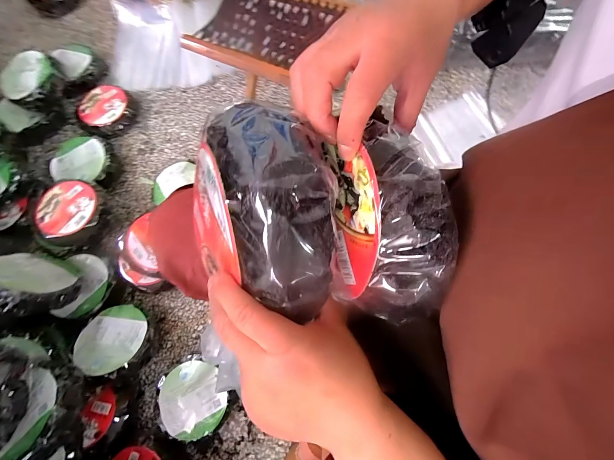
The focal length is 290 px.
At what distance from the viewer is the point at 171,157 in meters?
0.89

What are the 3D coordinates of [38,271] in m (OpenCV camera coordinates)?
(-0.586, 0.091, 0.623)

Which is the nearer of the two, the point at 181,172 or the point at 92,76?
the point at 181,172

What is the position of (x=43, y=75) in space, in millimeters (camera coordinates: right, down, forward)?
(-769, -451, 834)

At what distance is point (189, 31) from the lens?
1.08 metres

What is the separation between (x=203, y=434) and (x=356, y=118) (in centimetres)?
71.1

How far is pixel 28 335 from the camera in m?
0.62

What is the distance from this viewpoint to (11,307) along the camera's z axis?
0.56 metres

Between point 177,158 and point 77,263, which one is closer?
point 77,263

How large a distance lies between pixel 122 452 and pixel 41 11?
4.968 feet

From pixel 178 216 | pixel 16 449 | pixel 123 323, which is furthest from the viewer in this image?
pixel 123 323

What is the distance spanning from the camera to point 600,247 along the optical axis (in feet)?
0.44

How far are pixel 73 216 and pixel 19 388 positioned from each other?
0.38m

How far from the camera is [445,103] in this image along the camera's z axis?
913 millimetres

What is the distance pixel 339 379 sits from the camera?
17.4cm

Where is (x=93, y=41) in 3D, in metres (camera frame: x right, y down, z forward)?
(-0.790, -0.700, 1.057)

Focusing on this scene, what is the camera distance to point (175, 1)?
1.04 meters

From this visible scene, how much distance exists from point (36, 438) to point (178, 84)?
1.00m

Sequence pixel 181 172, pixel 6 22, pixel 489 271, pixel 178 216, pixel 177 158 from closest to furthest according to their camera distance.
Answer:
1. pixel 489 271
2. pixel 178 216
3. pixel 181 172
4. pixel 177 158
5. pixel 6 22

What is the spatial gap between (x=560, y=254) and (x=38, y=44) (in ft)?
5.37

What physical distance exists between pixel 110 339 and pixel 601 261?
818 millimetres

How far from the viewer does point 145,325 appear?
0.68m

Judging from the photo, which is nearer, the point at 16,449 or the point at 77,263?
the point at 16,449
